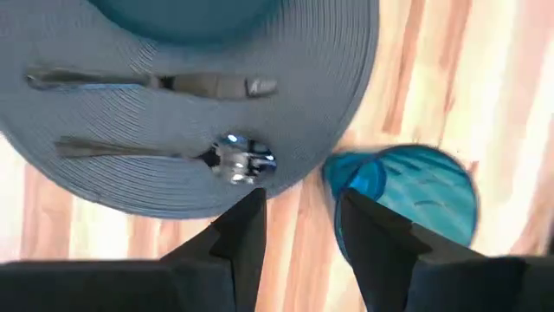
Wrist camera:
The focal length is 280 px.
Which way must you shift to be aligned with the metal utensil at pixel <204, 85>: left or right?
left
Looking at this photo, what's the depth of the metal utensil at pixel <204, 85>?
26 cm
Check the distance from my fingertips to the spoon at pixel <239, 159>.
17 cm
Up or down, going by the wrist camera, to point the end effector at the metal utensil at pixel <204, 85>?
up
